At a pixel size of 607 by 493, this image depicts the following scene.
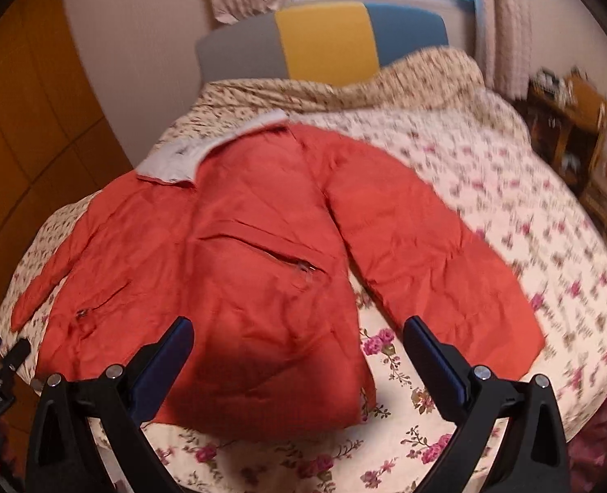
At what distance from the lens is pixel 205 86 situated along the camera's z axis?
0.882 metres

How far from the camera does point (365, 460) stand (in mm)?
141

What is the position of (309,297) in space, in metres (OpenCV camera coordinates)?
(0.004, 0.036, 0.173)

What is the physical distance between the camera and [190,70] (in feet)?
3.523

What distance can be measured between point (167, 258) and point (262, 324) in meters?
0.194

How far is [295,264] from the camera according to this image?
20.2 centimetres

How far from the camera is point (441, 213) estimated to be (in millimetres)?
274

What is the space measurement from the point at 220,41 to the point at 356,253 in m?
1.113

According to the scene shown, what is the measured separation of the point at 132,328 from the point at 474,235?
397mm

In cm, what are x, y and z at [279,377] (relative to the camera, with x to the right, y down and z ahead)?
(-1.4, 7.8, 13.4)

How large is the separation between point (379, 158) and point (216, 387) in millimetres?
346

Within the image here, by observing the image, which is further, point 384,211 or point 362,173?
point 362,173

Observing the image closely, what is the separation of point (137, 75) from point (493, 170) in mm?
1787

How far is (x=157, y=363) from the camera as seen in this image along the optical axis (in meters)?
0.073

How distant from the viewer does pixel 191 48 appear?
0.959 meters

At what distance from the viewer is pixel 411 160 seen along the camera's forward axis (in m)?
0.384

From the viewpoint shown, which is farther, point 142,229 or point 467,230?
point 142,229

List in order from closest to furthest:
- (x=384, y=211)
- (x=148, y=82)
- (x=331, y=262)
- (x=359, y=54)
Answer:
1. (x=331, y=262)
2. (x=384, y=211)
3. (x=359, y=54)
4. (x=148, y=82)

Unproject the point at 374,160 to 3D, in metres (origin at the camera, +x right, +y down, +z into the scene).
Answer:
(0.102, -0.123, 0.337)

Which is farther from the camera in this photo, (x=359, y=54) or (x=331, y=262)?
(x=359, y=54)

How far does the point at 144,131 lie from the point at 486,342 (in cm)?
195.0

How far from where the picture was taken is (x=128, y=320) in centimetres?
22.5

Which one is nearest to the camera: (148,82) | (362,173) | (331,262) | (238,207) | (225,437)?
(225,437)
